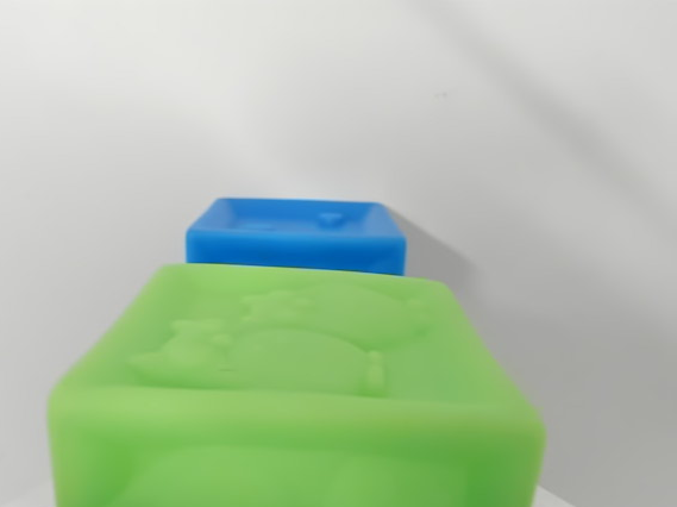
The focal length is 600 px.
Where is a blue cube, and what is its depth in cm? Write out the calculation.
Position in the image: (324, 235)
Opposite edges: (190, 227), (405, 239)
Size in pixels = √((405 - 190)² + (239 - 227)²) = 215 px
Actual size ≈ 5.3 cm
Distance from the camera = focal length × actual size / size in pixels = 600 × 5.3 / 215 = 14.8 cm
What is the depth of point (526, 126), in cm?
18.9
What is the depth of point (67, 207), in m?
0.196
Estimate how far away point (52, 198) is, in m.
0.195
